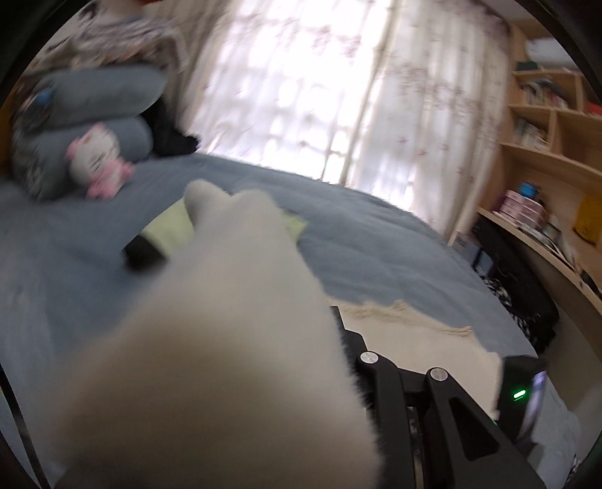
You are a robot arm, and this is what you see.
Input: Tell me the distance between the camera and the surface at (338, 87). [mm] Just the number.
Output: 1016
Input: What's the camera's distance to the surface at (374, 67) in mm? Just the number.
Output: 923
Input: please estimate depth for the surface at (180, 217)
[mm] Just the number.
Output: 399
